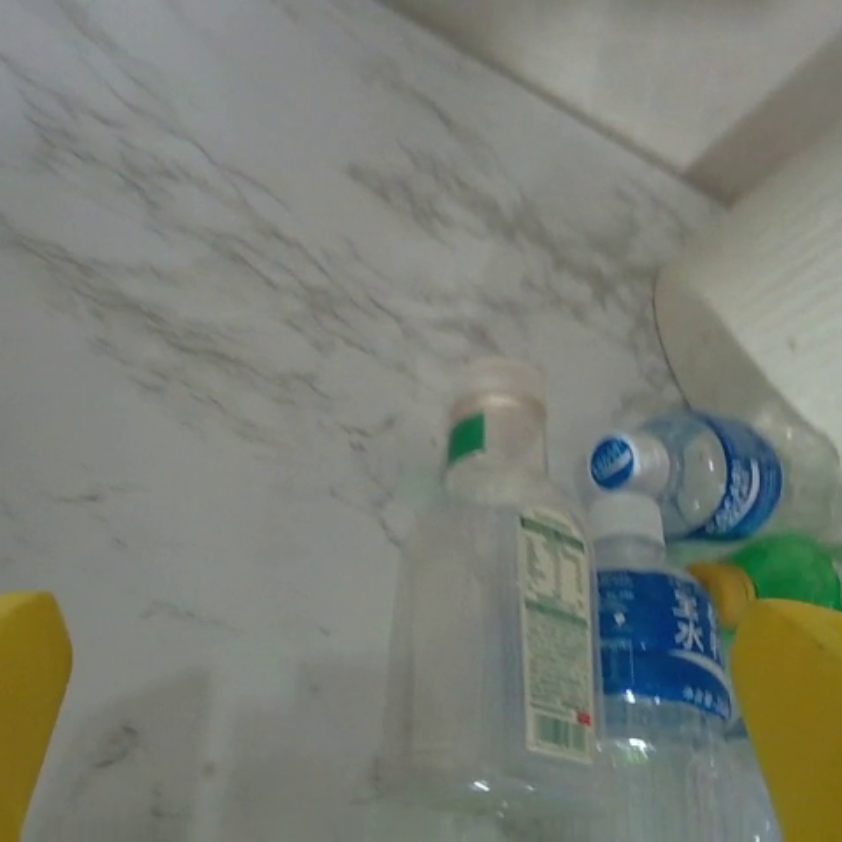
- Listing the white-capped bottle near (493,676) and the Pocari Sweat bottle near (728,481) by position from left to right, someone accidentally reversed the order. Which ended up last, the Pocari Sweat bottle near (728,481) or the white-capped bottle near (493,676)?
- the white-capped bottle
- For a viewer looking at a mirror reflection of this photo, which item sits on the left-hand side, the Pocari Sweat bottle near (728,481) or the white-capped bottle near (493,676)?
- the Pocari Sweat bottle
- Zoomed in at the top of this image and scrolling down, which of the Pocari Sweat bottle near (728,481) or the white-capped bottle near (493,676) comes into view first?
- the Pocari Sweat bottle
